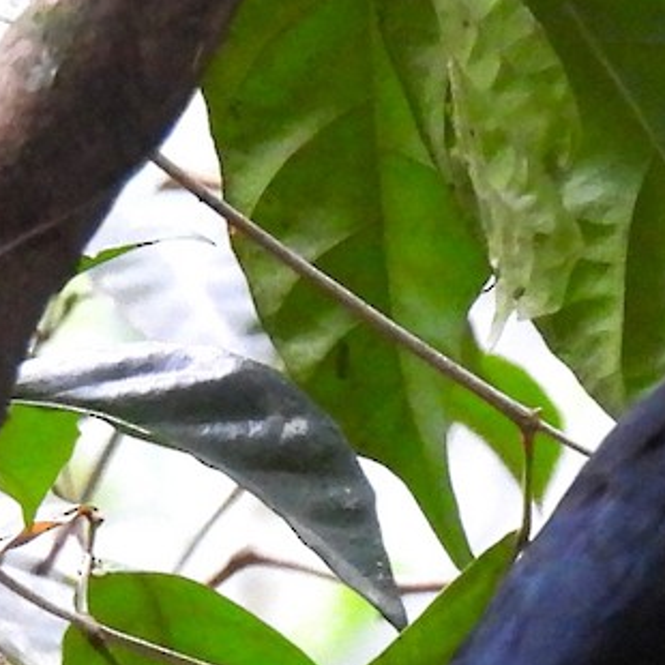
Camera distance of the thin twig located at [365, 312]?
It's 65.7 centimeters away.

